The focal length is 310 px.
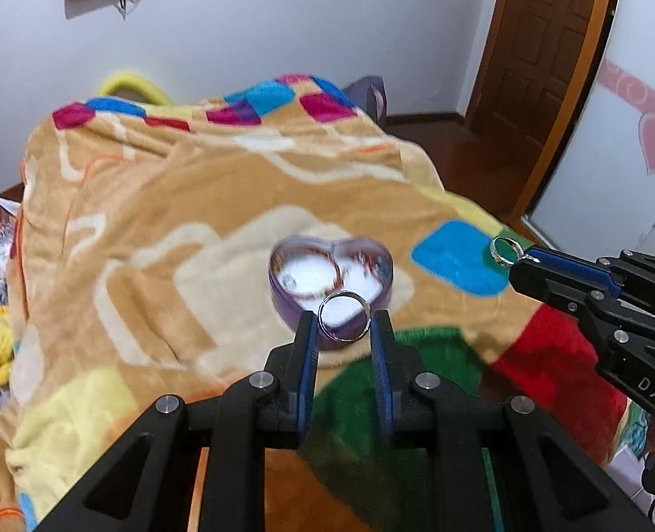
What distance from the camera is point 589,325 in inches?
3.56

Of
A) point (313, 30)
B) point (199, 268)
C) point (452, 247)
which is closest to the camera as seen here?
point (199, 268)

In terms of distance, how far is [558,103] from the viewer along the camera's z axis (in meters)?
1.215

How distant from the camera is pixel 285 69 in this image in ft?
4.127

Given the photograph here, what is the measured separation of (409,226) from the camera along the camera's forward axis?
0.329 meters

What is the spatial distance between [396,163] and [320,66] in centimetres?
113.8

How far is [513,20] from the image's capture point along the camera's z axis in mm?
1187

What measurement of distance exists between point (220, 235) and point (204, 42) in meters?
1.207

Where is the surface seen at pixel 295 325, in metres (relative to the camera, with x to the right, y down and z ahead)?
(-0.024, 0.045, 0.231)

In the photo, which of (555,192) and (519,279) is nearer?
(519,279)

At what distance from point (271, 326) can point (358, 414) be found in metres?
0.097

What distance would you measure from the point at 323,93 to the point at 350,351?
648mm

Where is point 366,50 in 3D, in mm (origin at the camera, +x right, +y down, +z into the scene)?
(190, -1119, 1339)

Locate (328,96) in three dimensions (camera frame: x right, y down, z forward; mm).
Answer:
(-1, -401, 666)

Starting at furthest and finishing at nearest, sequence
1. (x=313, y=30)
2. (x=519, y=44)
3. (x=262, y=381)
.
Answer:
1. (x=519, y=44)
2. (x=313, y=30)
3. (x=262, y=381)

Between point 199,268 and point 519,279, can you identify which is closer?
point 519,279

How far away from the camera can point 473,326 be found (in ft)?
0.777

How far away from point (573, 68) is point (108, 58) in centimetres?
224.3

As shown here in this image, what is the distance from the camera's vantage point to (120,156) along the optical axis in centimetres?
43.2

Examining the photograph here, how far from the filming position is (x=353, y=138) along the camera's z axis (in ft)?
2.000

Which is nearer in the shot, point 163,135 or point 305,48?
point 163,135

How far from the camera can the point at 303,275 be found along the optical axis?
259 millimetres

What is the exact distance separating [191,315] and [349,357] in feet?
0.427
